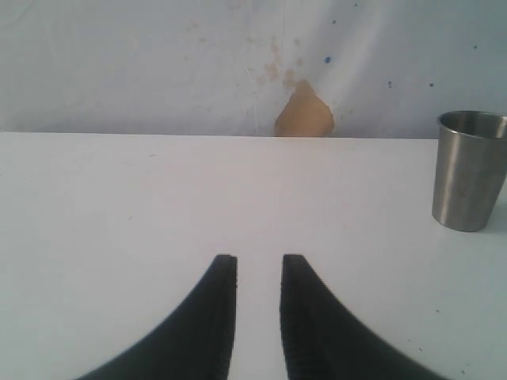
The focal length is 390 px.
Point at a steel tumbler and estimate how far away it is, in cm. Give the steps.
Position in the image: (466, 169)
Edge pixels: (466, 231), (474, 110)
Span in pixels = sqrt((474 - 466)^2 + (231 - 110)^2) = 121 px
True span ≈ 14.1 cm
Depth = focal length * true span / span in pixels = 390 * 14.1 / 121 = 45.4 cm
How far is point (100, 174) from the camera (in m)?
0.603
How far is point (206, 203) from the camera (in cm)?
52.0
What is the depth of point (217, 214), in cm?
49.3
